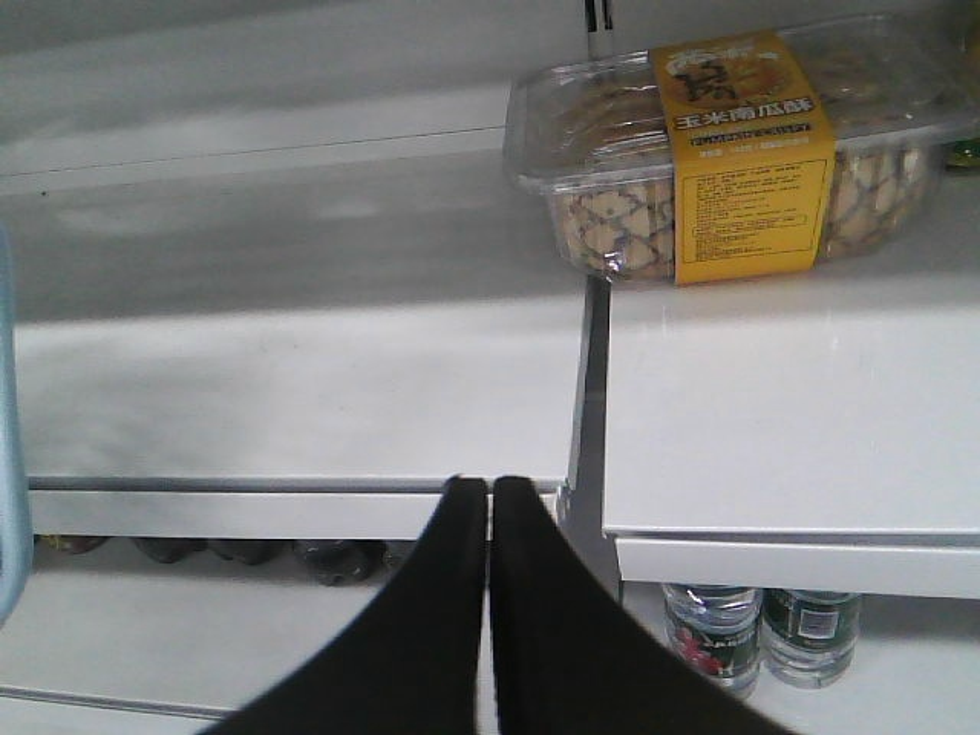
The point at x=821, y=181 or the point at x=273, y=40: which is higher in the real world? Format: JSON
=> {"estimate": "point at x=273, y=40"}
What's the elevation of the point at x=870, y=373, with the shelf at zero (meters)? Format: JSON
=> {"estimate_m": 0.000}
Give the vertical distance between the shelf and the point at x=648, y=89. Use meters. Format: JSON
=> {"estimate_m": 0.085}
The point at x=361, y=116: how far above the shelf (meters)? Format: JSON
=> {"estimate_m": 0.031}
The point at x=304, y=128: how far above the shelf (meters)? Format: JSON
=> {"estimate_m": 0.027}
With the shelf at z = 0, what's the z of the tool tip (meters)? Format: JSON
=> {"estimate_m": 0.166}
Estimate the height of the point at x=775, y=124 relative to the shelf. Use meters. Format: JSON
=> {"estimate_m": 0.083}
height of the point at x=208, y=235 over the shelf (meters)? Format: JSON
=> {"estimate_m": 0.000}
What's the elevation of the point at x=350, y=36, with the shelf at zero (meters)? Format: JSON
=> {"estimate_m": 0.094}
